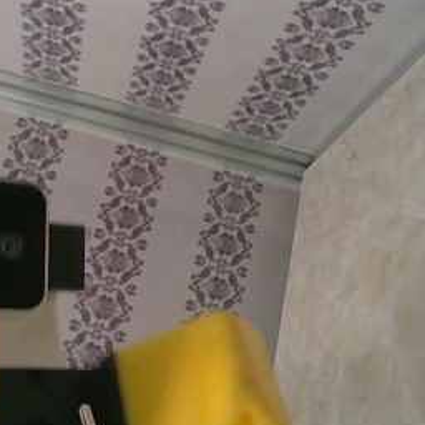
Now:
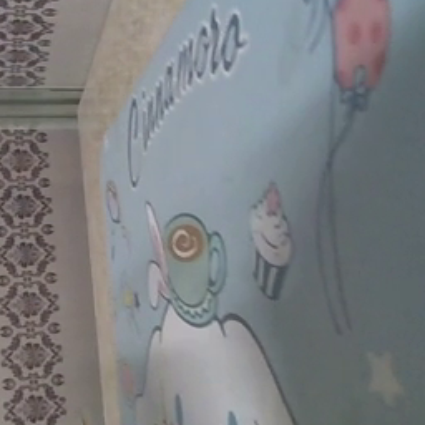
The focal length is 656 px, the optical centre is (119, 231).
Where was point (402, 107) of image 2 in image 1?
out of view
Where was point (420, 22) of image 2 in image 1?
out of view
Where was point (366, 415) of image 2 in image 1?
out of view
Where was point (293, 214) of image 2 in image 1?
out of view
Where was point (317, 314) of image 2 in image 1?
out of view
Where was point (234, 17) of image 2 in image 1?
out of view
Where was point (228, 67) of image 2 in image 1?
out of view
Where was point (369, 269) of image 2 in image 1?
out of view
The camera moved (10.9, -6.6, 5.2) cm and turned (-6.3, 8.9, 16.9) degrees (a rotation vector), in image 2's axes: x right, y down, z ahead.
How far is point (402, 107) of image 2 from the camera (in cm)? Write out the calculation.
Same point in image 1: out of view, so can't triangulate
Depth ≈ 6.6 cm
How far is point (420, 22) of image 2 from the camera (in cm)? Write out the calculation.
Same point in image 1: out of view, so can't triangulate
Depth ≈ 6.3 cm
